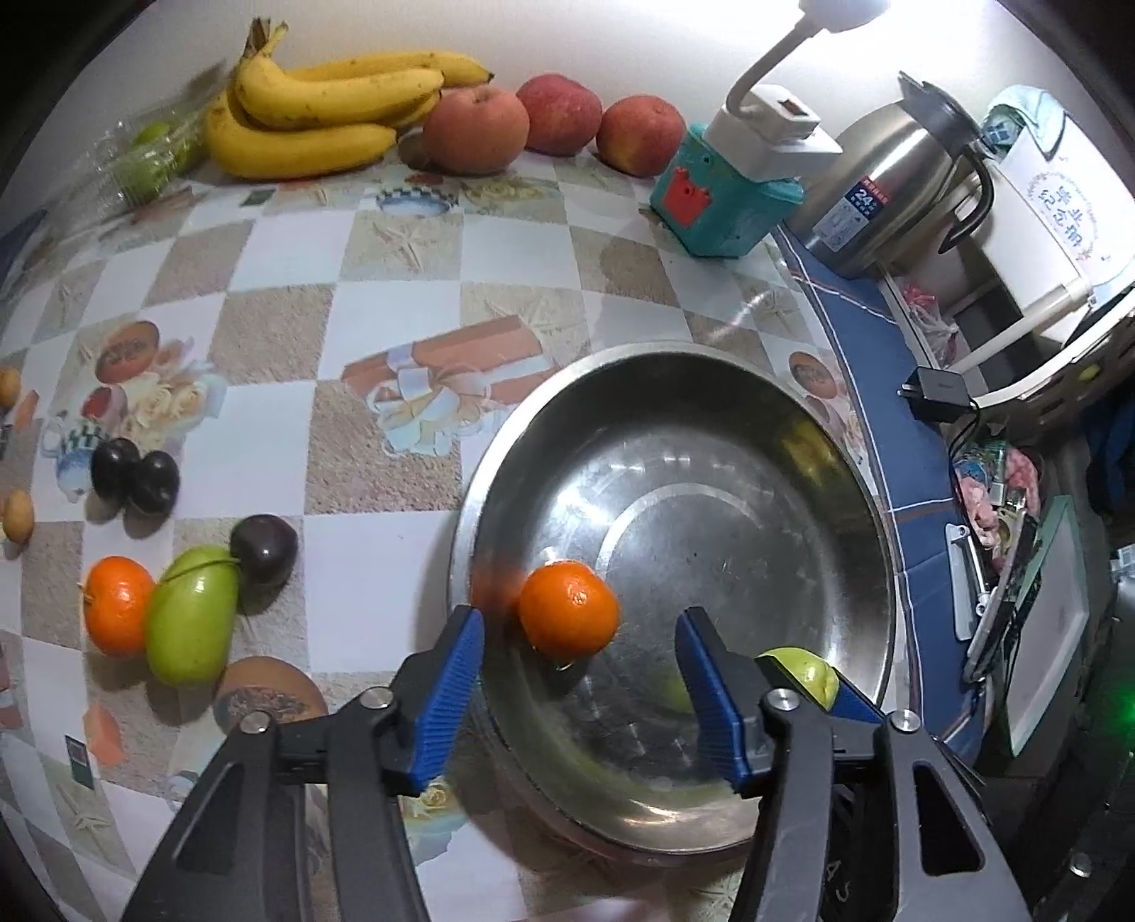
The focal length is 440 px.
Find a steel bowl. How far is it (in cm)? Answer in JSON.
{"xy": [710, 352], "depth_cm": 20.1}
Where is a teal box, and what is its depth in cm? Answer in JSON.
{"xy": [724, 199], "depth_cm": 22.7}
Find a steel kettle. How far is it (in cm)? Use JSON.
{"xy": [887, 199], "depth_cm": 27.3}
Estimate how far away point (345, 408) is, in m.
0.167
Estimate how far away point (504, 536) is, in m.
0.156
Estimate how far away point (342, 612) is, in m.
0.145
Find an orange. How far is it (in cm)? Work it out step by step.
Location: (568, 608)
Endpoints: (528, 575), (602, 650)
Size in pixels = √((602 − 528)² + (650 − 575)²) = 105 px
Actual size ≈ 3.8 cm
Distance = focal length × actual size ÷ size in pixels = 440 × 3.8 ÷ 105 = 15.9 cm
